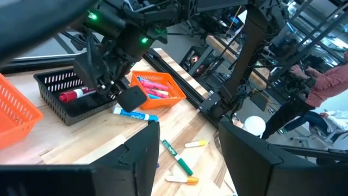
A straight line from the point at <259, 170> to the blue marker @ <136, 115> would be 40 cm long.
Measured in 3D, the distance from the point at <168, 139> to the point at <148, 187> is 39 cm.
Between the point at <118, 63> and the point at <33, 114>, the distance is 15 cm.
